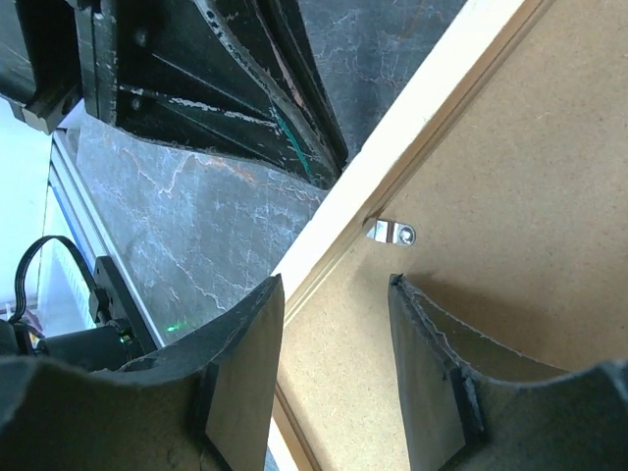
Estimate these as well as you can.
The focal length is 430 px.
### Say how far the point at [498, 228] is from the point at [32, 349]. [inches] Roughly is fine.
around 13 inches

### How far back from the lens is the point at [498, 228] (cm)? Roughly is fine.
around 12 centimeters

